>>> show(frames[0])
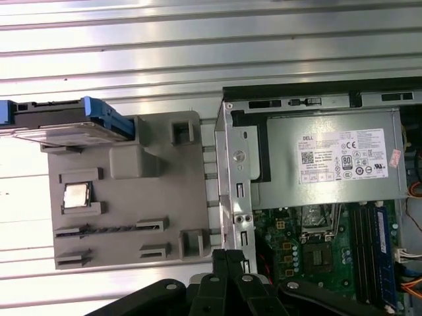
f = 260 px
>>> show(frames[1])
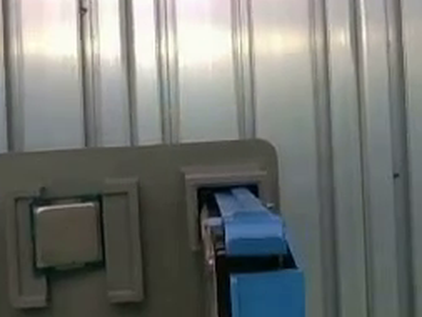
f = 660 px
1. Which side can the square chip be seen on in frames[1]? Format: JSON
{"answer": "left"}
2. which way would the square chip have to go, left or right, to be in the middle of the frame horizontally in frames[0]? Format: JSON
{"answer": "left"}
